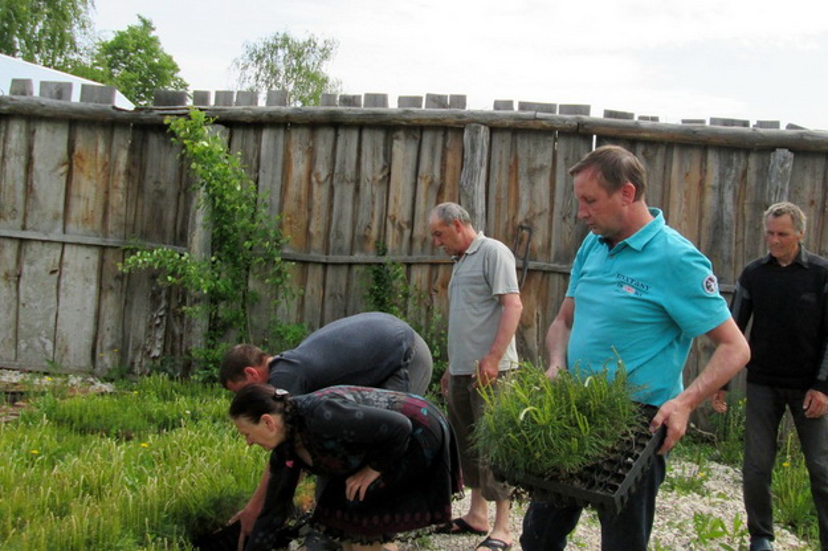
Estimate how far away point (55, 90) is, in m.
7.152
